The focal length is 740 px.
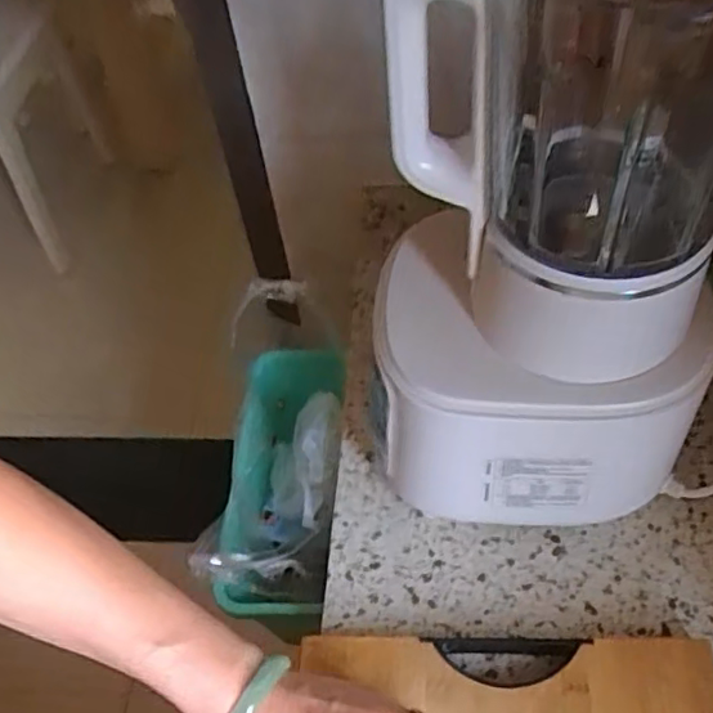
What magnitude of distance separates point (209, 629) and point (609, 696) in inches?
10.57

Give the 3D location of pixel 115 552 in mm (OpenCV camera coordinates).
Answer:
(-128, 107, 404)

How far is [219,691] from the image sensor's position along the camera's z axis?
387 mm

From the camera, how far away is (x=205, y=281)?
2259 millimetres

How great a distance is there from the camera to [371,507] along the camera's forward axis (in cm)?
60.1

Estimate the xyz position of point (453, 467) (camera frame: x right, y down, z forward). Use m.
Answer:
(0.070, 0.080, 0.516)

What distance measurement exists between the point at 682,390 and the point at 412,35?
0.258 m

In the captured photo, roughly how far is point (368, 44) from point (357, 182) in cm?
14.5

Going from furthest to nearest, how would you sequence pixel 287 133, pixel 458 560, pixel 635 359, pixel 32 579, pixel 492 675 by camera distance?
pixel 287 133
pixel 458 560
pixel 492 675
pixel 635 359
pixel 32 579

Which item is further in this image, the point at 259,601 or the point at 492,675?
the point at 259,601

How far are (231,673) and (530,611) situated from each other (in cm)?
24.4

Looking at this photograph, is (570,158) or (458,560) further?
(458,560)

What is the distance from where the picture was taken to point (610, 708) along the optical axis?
45.2 cm

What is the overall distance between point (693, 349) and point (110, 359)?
197.9cm

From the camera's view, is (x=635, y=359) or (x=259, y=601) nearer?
(x=635, y=359)

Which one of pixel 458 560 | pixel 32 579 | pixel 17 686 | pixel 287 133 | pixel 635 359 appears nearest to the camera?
pixel 32 579

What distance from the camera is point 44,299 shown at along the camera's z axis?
2.236m

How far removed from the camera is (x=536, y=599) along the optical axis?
1.758 ft

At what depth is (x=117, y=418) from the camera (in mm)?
2191

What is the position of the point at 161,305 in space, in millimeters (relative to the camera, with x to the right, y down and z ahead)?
(-546, -127, 2266)

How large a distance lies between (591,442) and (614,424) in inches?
0.82

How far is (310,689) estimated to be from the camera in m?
0.406

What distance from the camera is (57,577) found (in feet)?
1.251
